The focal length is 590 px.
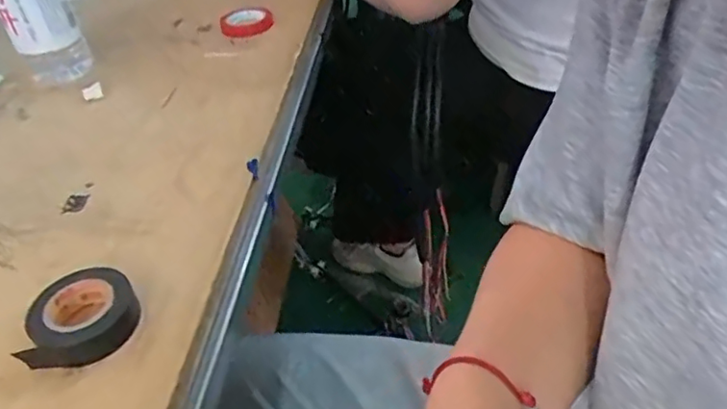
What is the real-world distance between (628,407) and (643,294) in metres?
0.054

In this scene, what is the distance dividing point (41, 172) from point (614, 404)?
403mm

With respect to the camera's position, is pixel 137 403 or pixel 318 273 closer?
pixel 137 403

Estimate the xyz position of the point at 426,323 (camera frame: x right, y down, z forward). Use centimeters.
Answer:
(11.2, 21.3, 107.2)

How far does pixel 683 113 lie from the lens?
225 mm

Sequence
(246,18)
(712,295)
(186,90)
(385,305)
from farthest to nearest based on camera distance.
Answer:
(385,305) → (246,18) → (186,90) → (712,295)

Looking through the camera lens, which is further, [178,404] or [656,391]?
[178,404]

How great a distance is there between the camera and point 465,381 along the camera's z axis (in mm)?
242

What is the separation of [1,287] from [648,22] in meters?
0.373

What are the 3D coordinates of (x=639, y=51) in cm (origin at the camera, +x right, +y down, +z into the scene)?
(10.8, -6.0, 23.7)

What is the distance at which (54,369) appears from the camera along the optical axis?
30.1 centimetres

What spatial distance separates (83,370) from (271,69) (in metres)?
0.331

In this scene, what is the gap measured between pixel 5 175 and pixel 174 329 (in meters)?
0.215

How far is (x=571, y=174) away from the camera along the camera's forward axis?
0.310 meters

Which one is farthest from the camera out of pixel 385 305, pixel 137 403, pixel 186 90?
pixel 385 305

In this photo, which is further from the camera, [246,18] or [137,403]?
[246,18]

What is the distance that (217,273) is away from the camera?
0.350 m

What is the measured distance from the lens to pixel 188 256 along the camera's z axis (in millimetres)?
361

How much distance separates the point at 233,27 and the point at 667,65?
46.0 cm

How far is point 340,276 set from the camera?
1290mm

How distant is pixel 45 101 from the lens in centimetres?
53.7

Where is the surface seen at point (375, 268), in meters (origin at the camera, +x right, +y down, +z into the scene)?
(0.025, 0.135, 1.272)

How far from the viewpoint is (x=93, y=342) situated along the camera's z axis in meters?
0.301
